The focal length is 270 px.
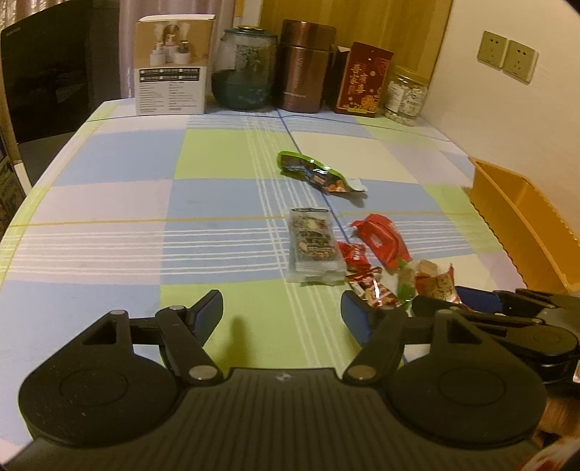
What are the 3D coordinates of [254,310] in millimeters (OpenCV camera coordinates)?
(-21, 60, 195)

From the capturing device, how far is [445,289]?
7.54 inches

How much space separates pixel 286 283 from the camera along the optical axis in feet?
0.713

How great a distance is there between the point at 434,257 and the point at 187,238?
0.254m

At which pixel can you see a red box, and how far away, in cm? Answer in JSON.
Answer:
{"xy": [361, 82], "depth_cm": 50.0}

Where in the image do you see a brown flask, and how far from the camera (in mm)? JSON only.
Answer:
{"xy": [303, 65], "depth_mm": 452}

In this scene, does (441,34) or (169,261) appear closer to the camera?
(169,261)

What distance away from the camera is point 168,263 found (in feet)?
0.692

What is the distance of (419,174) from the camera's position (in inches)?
15.87

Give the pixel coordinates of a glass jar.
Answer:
[247,69]

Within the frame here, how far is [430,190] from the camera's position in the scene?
369mm

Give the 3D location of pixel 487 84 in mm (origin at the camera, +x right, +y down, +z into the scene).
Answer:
(489, -346, 437)

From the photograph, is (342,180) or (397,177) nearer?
(342,180)

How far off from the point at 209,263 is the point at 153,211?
0.090 m

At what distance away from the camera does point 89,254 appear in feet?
0.650

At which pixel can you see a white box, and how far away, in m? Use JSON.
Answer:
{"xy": [172, 65], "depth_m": 0.369}

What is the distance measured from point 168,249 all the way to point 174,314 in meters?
0.142

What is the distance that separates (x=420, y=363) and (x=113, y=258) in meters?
0.233

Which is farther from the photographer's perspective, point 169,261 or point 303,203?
point 303,203

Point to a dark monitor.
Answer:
[44, 73]

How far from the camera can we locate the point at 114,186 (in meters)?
0.271

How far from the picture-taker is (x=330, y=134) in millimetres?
455
